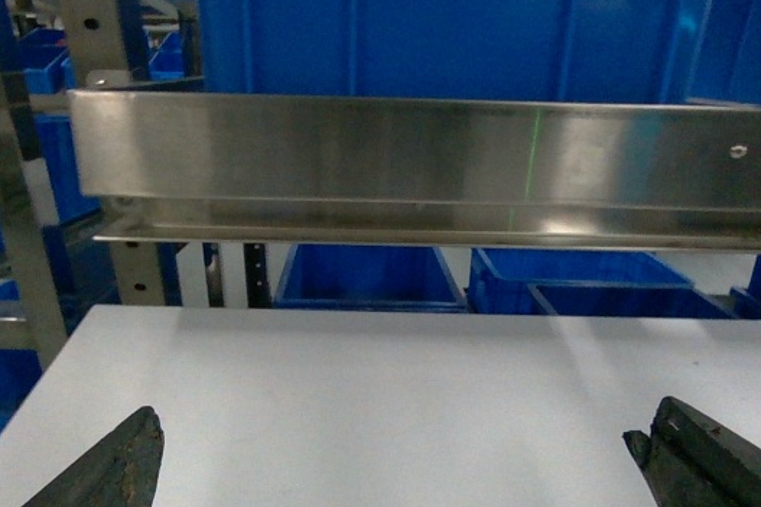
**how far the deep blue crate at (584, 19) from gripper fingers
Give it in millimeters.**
358 millimeters.

